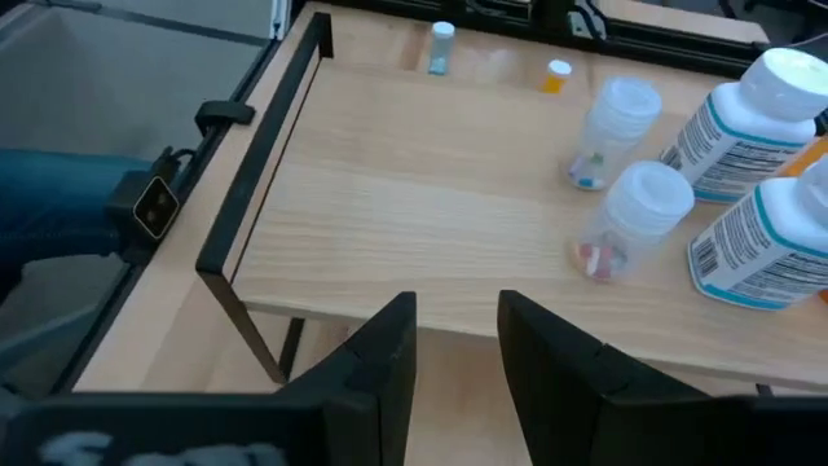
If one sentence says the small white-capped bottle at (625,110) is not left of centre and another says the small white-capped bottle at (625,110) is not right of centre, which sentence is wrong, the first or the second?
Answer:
the second
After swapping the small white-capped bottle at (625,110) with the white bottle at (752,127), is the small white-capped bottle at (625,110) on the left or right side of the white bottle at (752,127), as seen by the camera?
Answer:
right
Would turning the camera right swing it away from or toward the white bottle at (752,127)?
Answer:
toward
